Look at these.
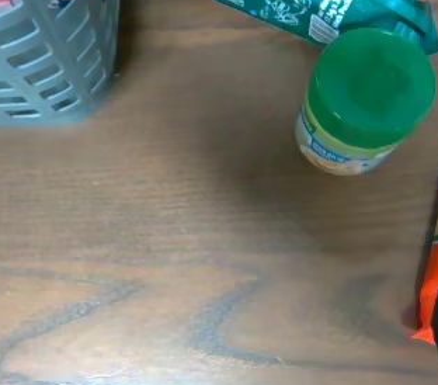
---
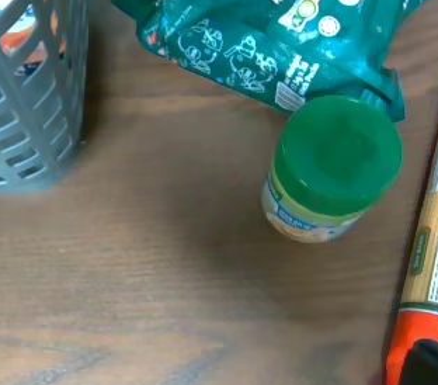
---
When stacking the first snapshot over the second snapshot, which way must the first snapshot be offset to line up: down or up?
down
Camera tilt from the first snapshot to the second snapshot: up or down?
up
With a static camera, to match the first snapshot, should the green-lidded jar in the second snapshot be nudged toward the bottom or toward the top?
toward the top
